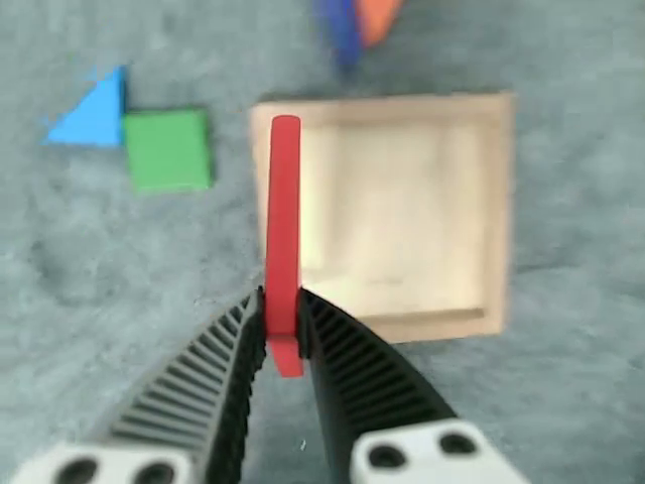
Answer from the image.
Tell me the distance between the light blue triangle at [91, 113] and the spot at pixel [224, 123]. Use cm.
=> 5.5 cm
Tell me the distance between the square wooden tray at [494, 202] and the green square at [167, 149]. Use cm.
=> 14.8 cm
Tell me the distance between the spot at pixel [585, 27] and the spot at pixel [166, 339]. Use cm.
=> 24.2 cm
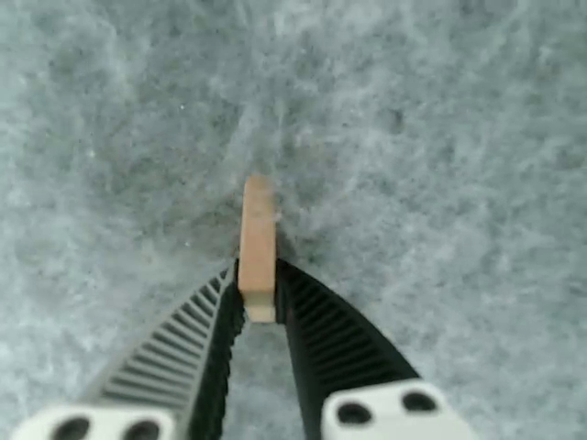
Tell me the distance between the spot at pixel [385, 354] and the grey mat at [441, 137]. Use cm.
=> 5.9 cm
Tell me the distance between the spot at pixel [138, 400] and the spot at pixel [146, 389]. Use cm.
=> 0.3 cm
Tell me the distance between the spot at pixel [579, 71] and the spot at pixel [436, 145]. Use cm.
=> 3.9 cm
